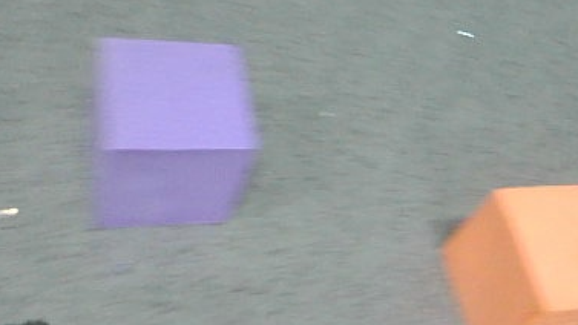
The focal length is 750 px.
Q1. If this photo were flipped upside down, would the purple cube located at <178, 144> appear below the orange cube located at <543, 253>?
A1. yes

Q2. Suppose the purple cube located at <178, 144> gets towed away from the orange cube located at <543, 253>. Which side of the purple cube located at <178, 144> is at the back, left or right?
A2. right

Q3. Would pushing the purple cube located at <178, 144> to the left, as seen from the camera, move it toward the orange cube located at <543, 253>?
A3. no

